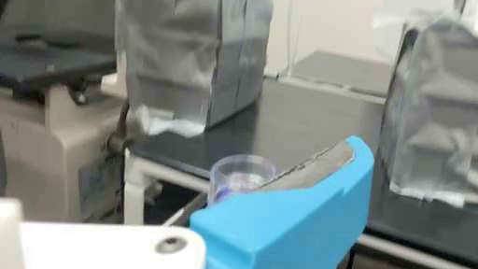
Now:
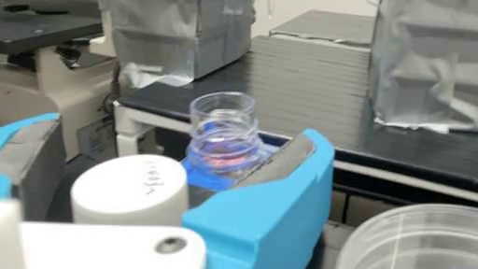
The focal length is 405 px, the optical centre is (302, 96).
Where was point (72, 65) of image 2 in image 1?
[79, 100]
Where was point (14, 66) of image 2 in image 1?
[18, 97]
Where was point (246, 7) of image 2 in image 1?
[260, 55]
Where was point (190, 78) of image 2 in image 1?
[202, 127]
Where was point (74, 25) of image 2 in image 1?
[87, 63]
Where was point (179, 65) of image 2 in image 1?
[192, 112]
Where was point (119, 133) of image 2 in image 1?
[126, 183]
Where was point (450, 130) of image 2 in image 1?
[465, 203]
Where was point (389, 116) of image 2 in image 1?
[404, 181]
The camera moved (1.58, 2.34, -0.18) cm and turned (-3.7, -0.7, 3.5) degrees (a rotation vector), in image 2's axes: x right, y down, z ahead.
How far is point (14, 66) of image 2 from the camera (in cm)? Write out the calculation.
In image 1: (18, 97)
Lens distortion: too large to triangulate
Depth ≈ 43.3 cm
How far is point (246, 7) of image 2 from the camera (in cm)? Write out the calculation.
In image 1: (260, 55)
Lens distortion: small
Without the rotation = (260, 55) rotated by (3.7, 0.7, -3.5) degrees = (261, 31)
Disparity in y = 31 - 7 = 24 px
Pixels from centre = 31 - 96 = -65 px
Depth = (focal length × move down - pixels from centre × move ahead) / disparity = (405 × 2.34 - (-65) × (-0.18)) / 24 = (947.7 - 11.7) / 24 = 936 / 24 = 39.0 cm
